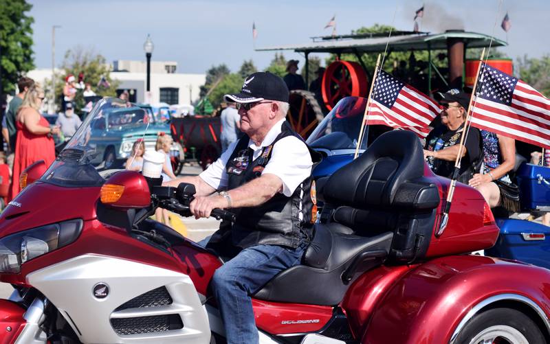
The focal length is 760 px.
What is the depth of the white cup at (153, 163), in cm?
457.8
